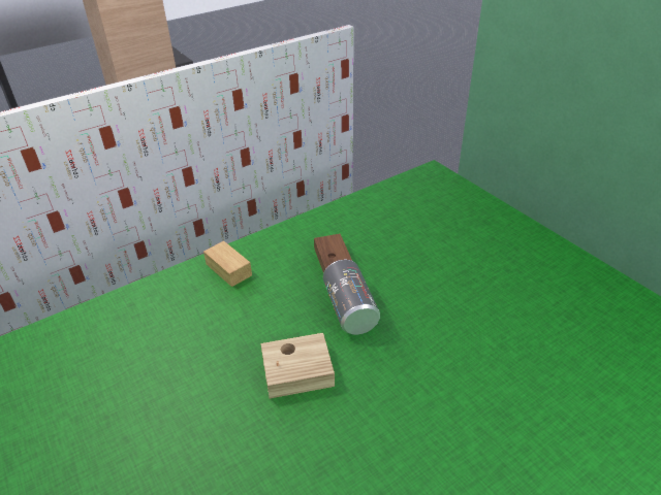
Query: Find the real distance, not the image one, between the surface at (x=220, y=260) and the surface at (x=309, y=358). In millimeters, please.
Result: About 282 mm
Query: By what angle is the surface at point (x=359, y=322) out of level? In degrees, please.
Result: About 90°
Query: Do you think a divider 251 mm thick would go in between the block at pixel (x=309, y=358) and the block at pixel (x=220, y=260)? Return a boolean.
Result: False
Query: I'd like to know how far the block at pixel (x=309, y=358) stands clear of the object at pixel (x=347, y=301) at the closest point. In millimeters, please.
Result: About 32 mm
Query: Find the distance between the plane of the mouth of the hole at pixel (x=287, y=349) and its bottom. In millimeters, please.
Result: About 20 mm
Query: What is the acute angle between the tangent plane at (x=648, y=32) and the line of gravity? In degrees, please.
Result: About 0°
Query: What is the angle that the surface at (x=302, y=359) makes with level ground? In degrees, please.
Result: About 0°
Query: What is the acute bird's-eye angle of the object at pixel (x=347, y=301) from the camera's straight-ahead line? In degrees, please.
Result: About 14°
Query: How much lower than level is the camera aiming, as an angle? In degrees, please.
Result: About 39°
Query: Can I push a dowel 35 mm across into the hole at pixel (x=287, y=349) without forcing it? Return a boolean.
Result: False
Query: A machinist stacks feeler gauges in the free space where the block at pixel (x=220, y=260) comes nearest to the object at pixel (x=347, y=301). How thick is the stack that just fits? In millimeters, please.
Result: About 138 mm
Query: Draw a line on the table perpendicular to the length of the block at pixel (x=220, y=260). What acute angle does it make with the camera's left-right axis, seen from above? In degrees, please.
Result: About 41°
